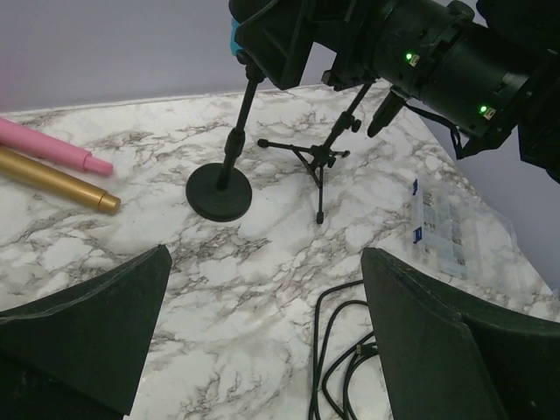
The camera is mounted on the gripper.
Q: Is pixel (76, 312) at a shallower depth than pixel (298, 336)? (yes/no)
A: yes
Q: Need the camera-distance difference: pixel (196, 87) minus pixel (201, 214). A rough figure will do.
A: It's 12cm deeper.
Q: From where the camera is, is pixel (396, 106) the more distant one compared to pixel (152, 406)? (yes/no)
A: yes
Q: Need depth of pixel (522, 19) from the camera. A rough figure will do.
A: I'd say 18cm.
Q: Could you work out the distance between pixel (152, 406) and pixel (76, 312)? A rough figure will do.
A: Best guess: 39cm.
